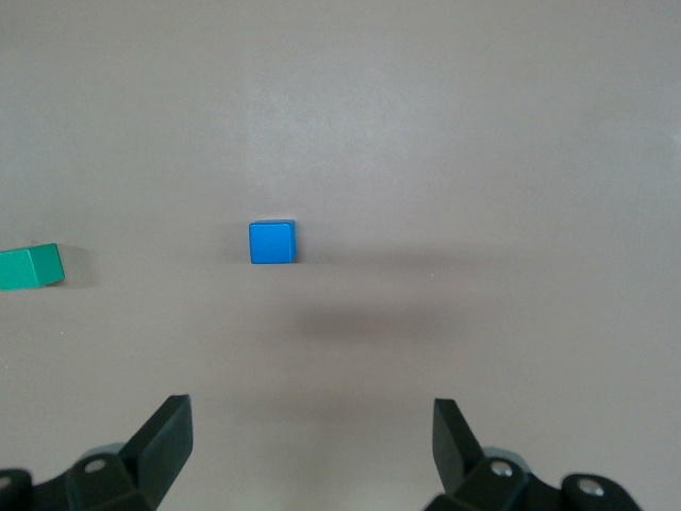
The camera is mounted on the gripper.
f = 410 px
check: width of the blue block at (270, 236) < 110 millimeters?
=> Yes.
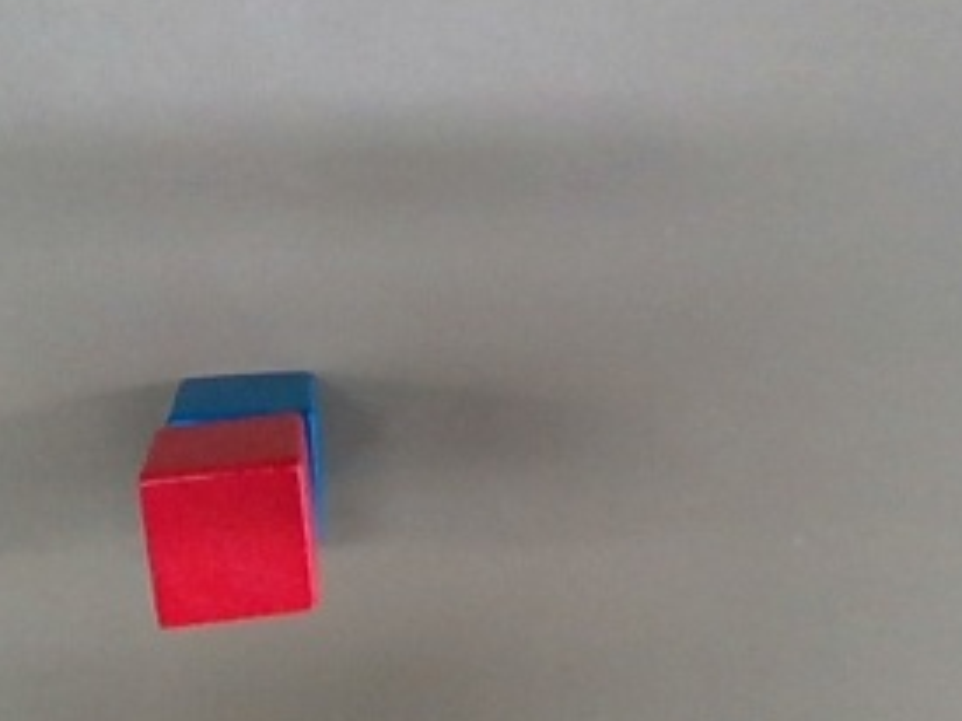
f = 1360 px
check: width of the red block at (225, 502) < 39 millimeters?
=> No.
